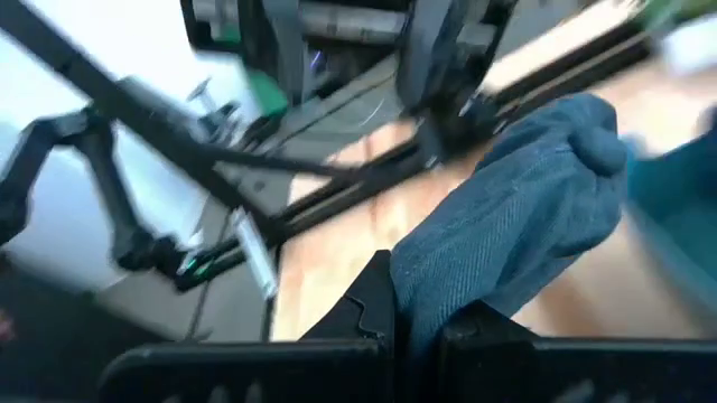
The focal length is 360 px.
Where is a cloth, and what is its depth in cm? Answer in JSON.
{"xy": [531, 212], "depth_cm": 8.1}
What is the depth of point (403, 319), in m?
0.075
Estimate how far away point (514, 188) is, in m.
0.082
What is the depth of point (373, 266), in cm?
9.2
